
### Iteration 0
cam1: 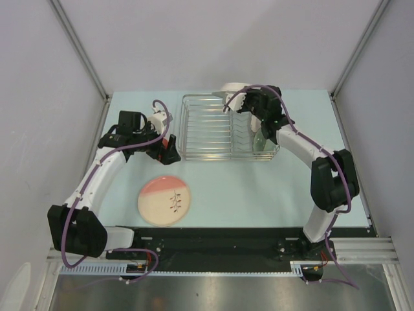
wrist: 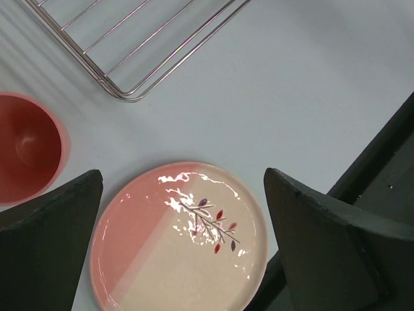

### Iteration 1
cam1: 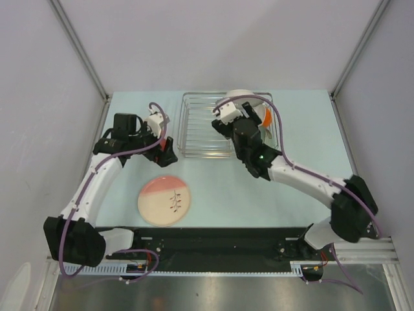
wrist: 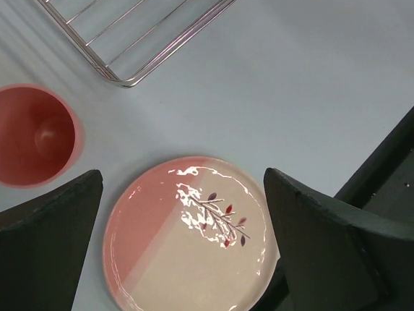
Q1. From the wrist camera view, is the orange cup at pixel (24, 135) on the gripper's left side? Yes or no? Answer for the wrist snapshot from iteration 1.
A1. yes

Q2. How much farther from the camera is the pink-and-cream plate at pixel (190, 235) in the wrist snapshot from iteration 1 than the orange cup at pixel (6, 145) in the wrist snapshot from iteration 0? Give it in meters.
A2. 0.064 meters

